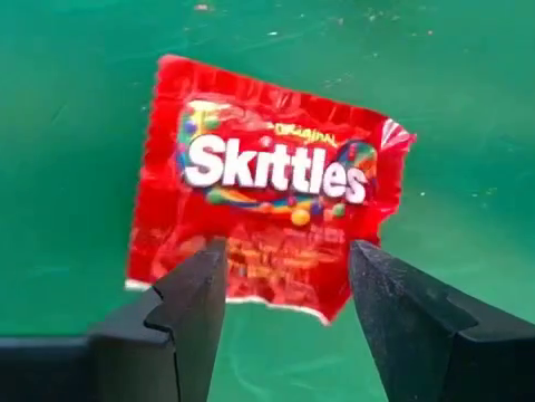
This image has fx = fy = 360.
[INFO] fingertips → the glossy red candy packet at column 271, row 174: 27 mm
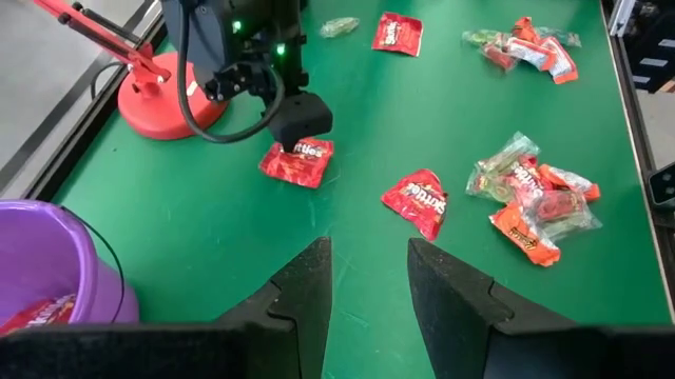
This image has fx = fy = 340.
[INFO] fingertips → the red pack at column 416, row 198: 306 mm
